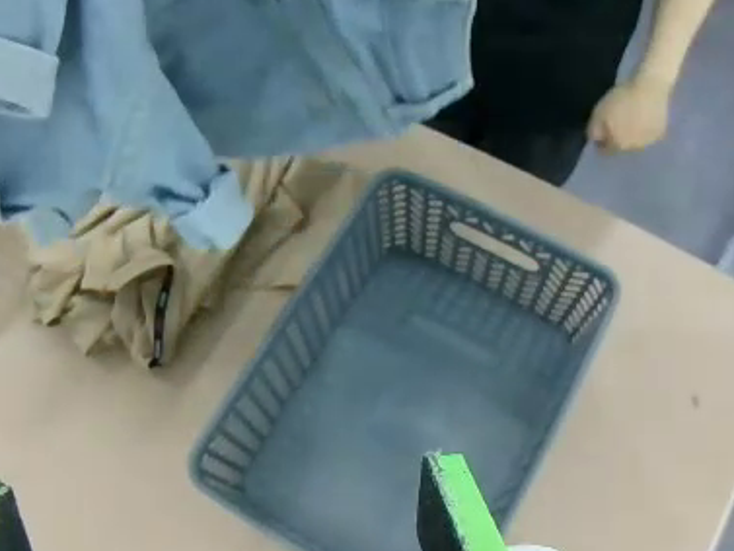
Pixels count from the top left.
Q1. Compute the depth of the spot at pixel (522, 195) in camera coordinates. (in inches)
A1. 28.0 in

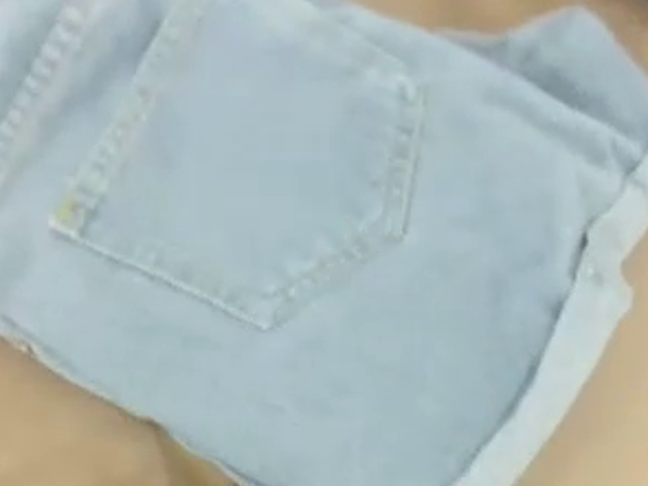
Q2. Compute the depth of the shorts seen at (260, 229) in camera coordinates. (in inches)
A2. 11.7 in

